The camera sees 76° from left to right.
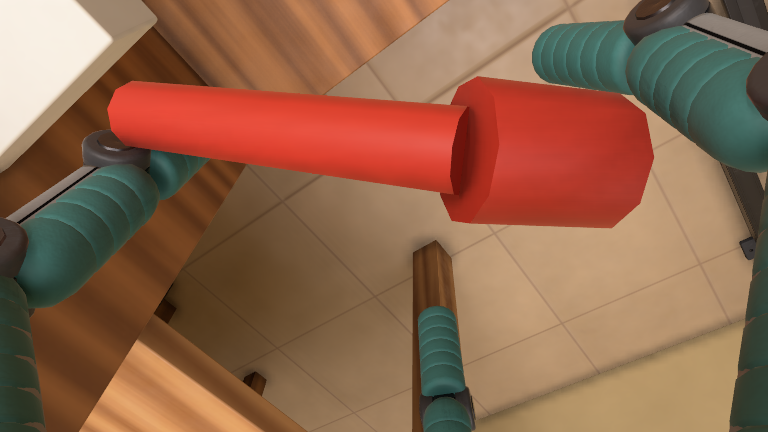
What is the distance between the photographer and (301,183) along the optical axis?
1121 mm

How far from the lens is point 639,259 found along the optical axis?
1.19 meters

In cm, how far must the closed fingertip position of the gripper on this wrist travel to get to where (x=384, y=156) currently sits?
8.2

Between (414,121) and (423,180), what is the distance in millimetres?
10

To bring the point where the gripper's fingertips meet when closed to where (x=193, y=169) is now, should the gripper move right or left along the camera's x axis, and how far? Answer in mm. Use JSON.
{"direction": "left", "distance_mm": 58}

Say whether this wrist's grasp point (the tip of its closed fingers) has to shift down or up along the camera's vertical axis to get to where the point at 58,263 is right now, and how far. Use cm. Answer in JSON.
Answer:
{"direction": "down", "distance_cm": 2.3}

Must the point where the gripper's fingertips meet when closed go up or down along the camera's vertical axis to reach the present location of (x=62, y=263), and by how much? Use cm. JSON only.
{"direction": "down", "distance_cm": 2.3}

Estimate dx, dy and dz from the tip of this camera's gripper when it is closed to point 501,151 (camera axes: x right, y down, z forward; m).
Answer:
(0.013, 0.004, -0.092)

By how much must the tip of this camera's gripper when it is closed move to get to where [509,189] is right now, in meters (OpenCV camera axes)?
(0.015, 0.010, -0.089)

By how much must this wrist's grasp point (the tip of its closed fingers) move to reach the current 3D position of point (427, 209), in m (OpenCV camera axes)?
(0.096, -0.001, 0.975)

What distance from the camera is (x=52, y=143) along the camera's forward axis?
323mm

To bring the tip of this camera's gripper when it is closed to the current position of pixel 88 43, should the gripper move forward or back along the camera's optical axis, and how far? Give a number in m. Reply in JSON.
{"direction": "forward", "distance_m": 0.038}

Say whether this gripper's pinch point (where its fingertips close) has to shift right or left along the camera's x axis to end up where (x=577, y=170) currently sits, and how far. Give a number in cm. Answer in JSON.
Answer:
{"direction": "right", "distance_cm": 2.6}

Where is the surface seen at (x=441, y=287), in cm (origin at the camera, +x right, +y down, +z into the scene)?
(12.3, 15.3, 105.0)

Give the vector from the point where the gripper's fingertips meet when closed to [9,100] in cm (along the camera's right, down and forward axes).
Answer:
(-17.4, -3.8, 5.4)

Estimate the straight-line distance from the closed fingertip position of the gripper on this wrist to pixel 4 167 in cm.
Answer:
24.8

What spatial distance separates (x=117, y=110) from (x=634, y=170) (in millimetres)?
106

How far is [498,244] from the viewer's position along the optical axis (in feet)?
3.89

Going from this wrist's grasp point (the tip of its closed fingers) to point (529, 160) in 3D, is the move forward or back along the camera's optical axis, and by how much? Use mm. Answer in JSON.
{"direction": "back", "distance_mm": 90}
